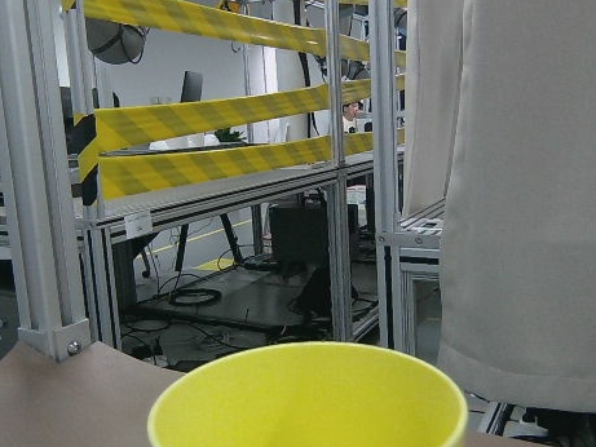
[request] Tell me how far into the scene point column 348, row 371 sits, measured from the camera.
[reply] Approximately 6.3 in
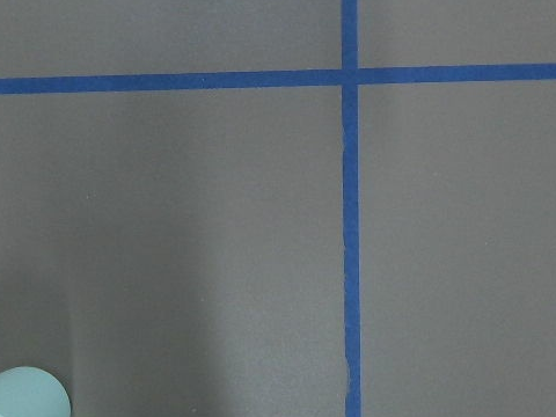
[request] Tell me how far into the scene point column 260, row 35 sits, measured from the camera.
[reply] Approximately 13.4 in
